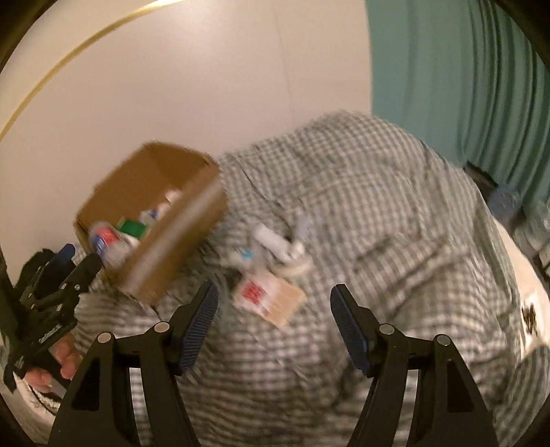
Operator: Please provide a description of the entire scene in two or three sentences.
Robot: The photo shows a bed with a rumpled grey and white checked cover, on which an open cardboard box and several small items are lying. Black gripper fingers extend into the lower part of the view, and part of a hand is visible at the left edge. A pale wall and a teal curtain are in the background.
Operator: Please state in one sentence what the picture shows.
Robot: The picture shows black gripper fingers over a bed with a checked cover, where an open cardboard box rests beside a few small items.
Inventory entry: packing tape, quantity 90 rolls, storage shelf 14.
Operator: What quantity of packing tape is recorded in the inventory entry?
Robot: 90 rolls
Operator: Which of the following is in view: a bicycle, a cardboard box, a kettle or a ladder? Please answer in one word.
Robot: Box
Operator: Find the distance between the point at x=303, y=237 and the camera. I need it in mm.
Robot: I'd estimate 384 mm.
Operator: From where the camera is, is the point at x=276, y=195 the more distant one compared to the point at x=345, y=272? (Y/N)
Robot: Y.
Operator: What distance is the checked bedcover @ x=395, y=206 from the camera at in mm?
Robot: It's roughly 375 mm from the lens.
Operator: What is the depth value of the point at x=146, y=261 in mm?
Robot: That's 275 mm.
